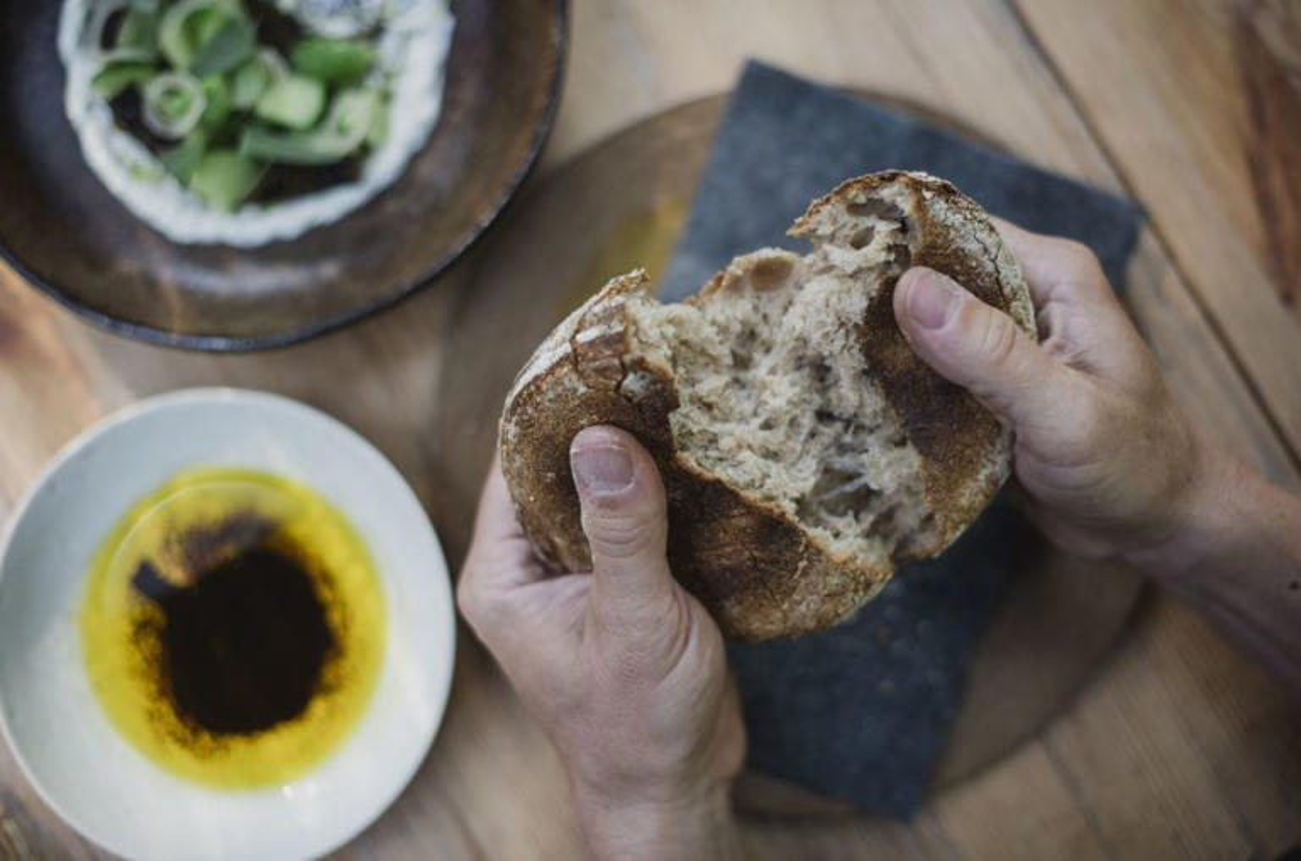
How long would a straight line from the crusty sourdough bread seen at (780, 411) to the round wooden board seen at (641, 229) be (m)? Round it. 0.12 metres.
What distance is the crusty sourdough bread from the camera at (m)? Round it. 0.41 metres.
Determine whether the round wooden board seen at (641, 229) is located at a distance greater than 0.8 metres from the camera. No.
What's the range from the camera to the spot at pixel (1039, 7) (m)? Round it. 0.51 metres.
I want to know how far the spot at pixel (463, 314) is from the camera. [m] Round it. 0.50 metres.
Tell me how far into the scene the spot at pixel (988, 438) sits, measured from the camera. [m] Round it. 0.42 metres.
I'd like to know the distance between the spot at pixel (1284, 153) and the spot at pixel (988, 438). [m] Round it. 0.18 metres.
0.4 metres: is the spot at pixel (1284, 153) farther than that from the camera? Yes.
